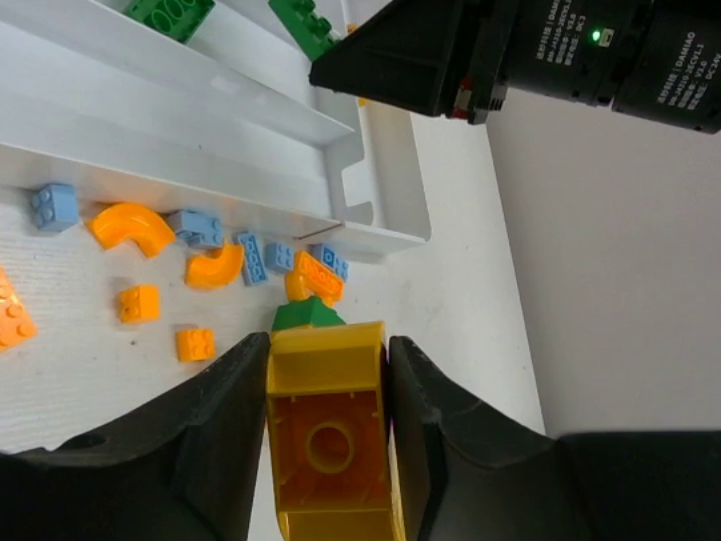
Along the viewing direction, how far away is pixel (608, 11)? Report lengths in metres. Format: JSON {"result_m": 0.231}
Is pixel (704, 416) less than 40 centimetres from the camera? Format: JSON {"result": false}
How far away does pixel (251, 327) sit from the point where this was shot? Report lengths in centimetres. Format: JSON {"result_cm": 31.1}
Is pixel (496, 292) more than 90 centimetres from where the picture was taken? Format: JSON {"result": false}
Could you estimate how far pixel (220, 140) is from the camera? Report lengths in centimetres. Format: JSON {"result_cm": 31.9}
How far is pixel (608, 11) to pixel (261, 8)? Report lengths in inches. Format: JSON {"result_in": 9.1}
